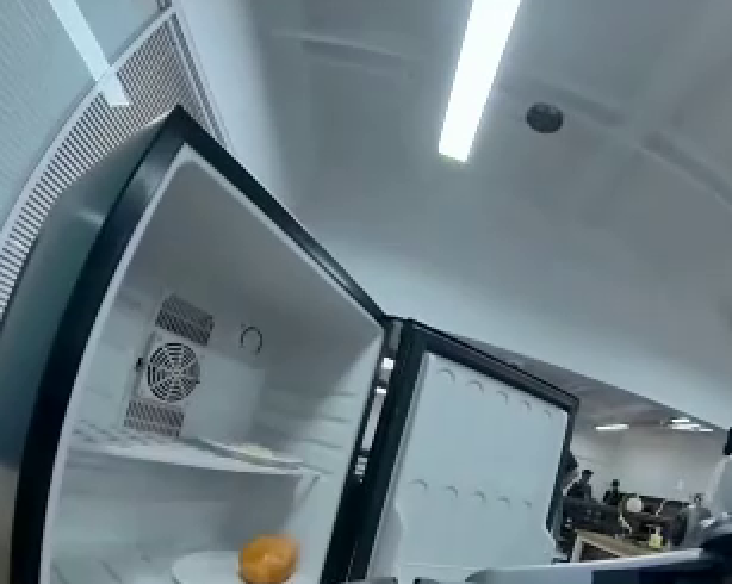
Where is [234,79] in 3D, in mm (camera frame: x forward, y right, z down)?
(1996, -737, -1226)

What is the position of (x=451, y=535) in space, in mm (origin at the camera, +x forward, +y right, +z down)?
(457, 130, 370)

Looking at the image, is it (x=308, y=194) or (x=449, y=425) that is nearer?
(x=449, y=425)

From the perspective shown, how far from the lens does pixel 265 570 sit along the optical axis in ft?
1.142

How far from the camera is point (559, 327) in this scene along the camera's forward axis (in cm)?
293.4

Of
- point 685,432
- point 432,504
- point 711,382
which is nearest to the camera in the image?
point 432,504

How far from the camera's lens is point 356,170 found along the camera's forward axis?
3499mm

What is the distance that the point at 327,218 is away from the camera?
10.923 feet

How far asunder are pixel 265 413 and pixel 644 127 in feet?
10.687

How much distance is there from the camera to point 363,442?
482mm

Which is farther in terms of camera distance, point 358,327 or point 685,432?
point 685,432

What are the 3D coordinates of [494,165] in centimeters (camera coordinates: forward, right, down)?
(315.3, 110.6, -116.1)

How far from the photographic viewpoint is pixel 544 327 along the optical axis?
2.934 m

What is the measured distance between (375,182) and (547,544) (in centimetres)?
330.9

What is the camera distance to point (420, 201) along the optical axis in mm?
3363

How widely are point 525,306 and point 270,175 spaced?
7.627 ft

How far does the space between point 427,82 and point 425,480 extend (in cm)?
281.7

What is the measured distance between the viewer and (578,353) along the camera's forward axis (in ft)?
9.346

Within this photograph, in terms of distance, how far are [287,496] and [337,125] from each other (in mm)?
3263

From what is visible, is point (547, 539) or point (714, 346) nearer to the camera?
point (547, 539)

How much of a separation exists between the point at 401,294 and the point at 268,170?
1.415 m

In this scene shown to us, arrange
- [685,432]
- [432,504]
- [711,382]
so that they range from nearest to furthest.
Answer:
[432,504], [711,382], [685,432]

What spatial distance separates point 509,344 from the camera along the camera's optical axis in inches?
113.44
